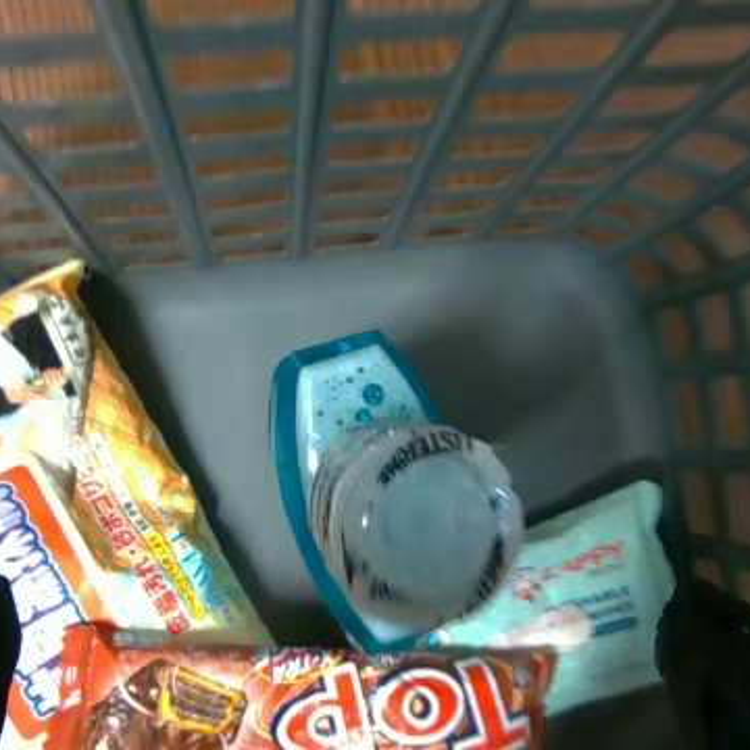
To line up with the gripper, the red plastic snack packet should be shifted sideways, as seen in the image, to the right.
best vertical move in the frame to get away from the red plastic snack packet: up
